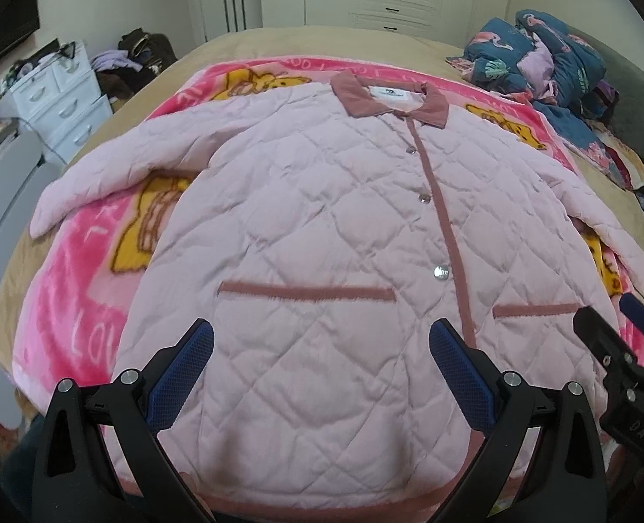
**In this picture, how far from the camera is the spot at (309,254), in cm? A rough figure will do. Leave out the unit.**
23

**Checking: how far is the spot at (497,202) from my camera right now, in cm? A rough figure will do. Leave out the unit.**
28

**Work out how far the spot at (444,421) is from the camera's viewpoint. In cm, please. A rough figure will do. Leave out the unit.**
16

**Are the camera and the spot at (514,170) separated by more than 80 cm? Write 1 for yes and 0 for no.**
0

